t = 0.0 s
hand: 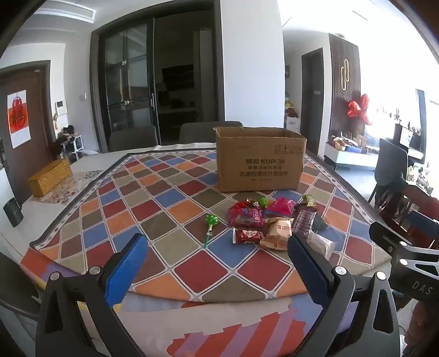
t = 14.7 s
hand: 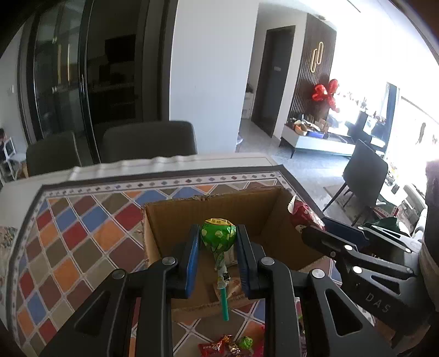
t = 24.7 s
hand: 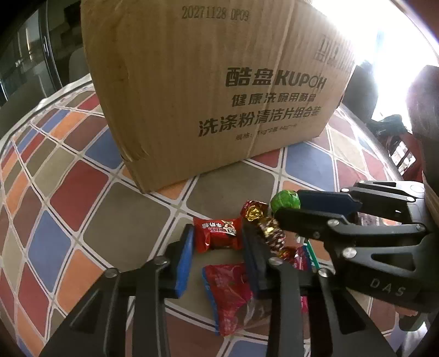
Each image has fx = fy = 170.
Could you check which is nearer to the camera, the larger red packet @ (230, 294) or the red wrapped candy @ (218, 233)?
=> larger red packet
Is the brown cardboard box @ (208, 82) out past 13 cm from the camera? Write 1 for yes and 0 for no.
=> 0
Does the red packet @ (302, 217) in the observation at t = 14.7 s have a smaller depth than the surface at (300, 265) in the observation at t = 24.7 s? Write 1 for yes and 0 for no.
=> 0
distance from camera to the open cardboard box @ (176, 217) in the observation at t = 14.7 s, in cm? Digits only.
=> 24.5
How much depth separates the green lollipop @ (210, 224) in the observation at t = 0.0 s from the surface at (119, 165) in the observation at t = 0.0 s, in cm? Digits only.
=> 35.5
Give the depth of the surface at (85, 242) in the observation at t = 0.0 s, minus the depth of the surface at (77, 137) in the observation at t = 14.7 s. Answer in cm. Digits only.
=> -81.6
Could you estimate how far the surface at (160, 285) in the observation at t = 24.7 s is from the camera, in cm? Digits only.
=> 6.3
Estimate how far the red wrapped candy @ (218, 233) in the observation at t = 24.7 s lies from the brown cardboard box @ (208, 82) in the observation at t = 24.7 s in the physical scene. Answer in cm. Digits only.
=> 9.3
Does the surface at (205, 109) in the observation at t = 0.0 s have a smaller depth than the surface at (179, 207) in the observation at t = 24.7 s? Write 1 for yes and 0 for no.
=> 0
